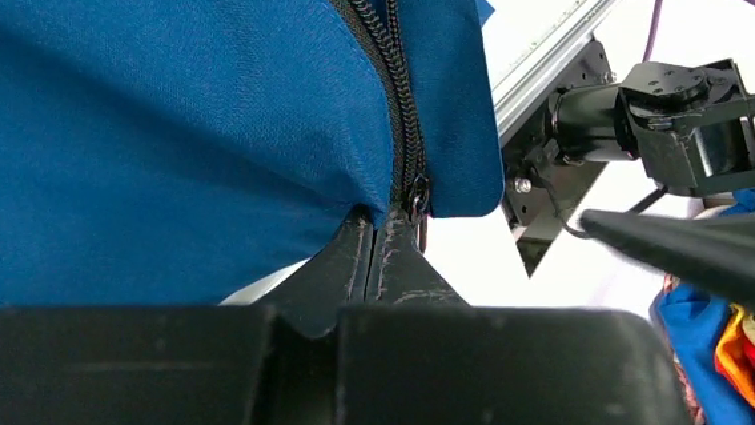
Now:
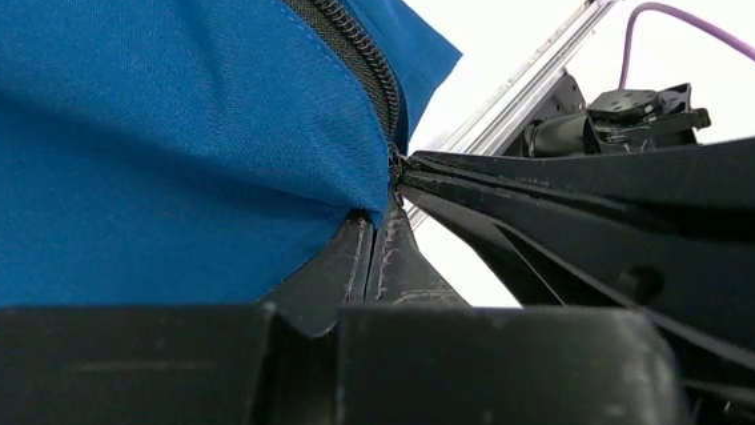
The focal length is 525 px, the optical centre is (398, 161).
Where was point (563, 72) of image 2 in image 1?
[591, 38]
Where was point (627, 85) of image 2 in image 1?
[656, 55]
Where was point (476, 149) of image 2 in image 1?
[496, 115]
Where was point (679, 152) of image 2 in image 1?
moved
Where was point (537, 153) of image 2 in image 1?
[560, 127]
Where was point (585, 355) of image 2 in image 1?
on the gripper
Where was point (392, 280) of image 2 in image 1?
on the gripper
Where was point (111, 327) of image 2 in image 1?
on the gripper
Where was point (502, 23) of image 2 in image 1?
out of view
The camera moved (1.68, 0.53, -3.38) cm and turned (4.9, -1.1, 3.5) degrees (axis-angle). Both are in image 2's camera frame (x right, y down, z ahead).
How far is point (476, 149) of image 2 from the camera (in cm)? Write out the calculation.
Same point in image 1: (496, 115)
Lens distortion: small
Corrected for the turn = (496, 115) rotated by (-4.9, 1.1, -3.5) degrees = (504, 154)
Disparity in x = 504 - 476 = 28 px
Pixels from centre = 504 - 398 = 106 px
Depth = (focal length · move right - pixels from centre · move ahead) / disparity = (525 · 1.68 - 106 · (-3.38)) / 28 = (882 - (-358.28)) / 28 = 1240.28 / 28 = 44.3 cm
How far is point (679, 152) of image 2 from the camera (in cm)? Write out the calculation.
Same point in image 1: it moved, so can't triangulate
Estimated depth ≈ 11.4 cm
